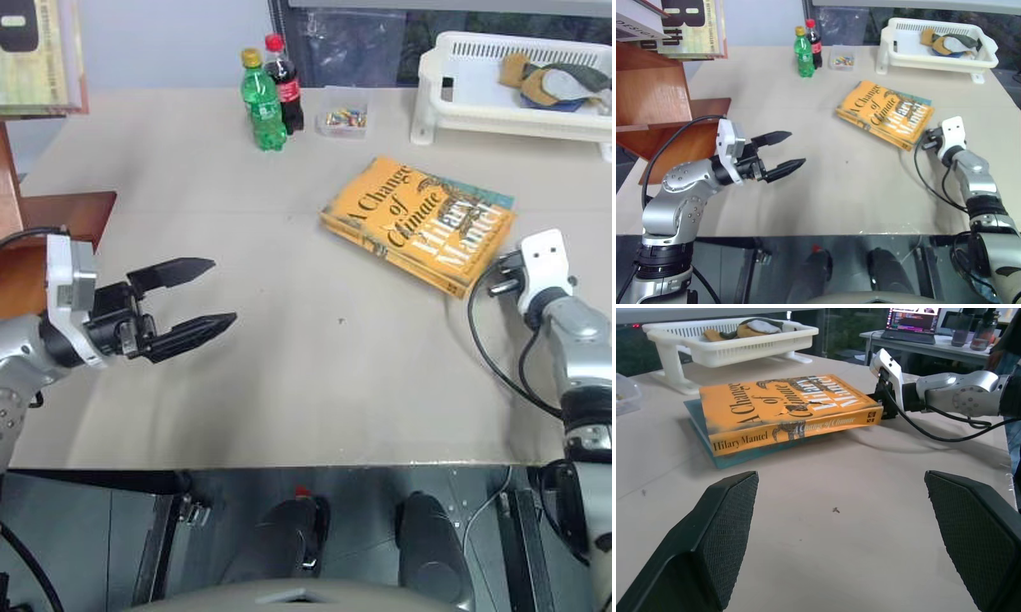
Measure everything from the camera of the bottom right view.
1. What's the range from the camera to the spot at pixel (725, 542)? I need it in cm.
Its depth is about 7.0 cm.
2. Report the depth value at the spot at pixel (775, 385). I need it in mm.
I'd say 395 mm.
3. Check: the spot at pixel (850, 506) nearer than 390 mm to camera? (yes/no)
Yes
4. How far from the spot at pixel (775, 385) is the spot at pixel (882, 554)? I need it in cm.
Estimated: 29.5 cm.
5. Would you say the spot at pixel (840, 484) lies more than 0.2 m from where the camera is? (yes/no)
Yes
